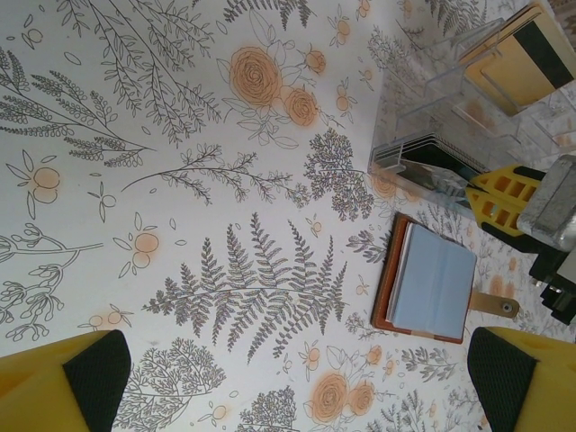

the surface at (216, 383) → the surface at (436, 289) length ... 232 mm
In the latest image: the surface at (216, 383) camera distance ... 225 mm
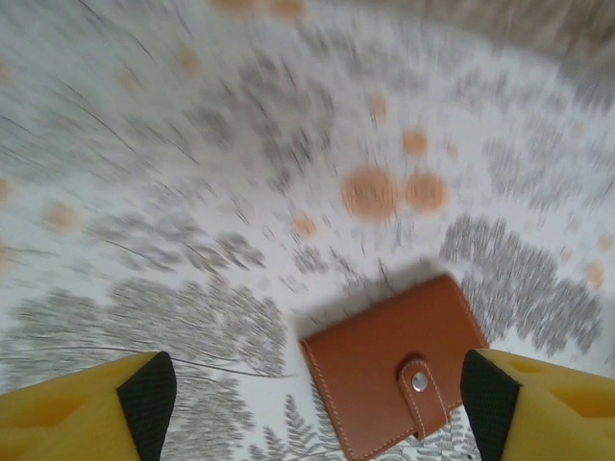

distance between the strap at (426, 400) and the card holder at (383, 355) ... 33 mm
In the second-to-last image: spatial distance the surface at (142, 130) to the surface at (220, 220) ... 70 mm
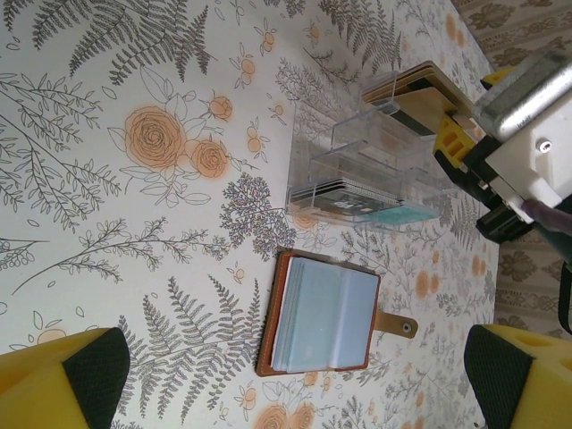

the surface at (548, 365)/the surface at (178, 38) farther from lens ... the surface at (178, 38)
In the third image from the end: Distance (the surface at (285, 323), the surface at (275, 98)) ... 162 mm
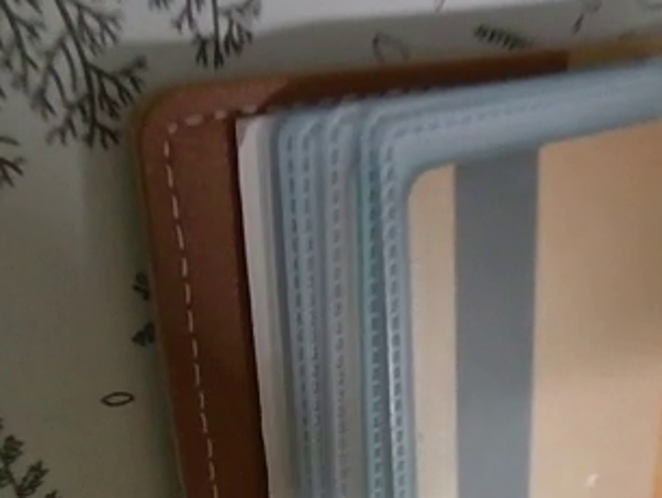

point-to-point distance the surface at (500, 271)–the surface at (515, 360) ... 13 mm
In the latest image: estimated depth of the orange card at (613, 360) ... 119 mm
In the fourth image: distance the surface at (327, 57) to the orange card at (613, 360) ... 61 mm
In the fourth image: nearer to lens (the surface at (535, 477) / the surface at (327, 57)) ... the surface at (327, 57)
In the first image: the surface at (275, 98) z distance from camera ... 246 mm
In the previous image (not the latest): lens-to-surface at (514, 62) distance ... 715 mm
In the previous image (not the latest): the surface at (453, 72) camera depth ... 557 mm
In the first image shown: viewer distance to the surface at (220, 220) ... 225 mm
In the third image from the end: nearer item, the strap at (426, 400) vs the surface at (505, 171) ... the strap at (426, 400)
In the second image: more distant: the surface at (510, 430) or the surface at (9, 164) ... the surface at (9, 164)
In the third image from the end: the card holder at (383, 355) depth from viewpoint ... 215 mm
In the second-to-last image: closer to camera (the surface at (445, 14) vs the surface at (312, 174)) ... the surface at (312, 174)
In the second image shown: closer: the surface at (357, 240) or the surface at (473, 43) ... the surface at (357, 240)
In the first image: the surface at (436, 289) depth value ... 348 mm
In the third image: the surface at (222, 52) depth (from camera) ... 257 mm
